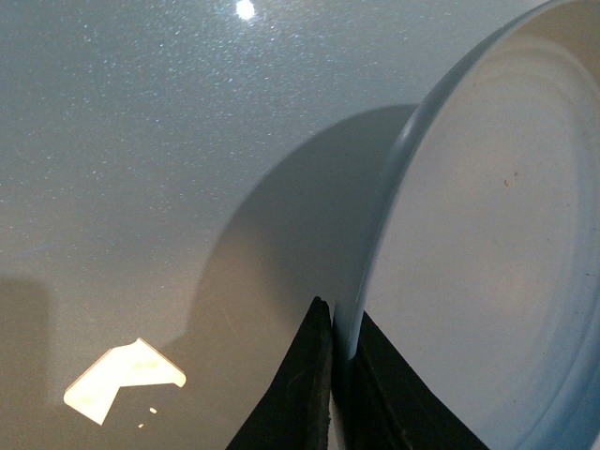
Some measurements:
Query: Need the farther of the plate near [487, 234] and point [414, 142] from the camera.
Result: The plate near [487, 234], I'd say.
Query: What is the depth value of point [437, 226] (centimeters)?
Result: Maybe 12.5 centimeters.
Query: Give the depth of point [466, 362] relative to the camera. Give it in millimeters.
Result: I'd say 148 millimeters.
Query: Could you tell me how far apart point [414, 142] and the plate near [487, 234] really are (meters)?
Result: 0.078 meters
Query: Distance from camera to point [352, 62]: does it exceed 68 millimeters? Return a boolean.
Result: true
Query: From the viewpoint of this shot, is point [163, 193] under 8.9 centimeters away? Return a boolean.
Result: false
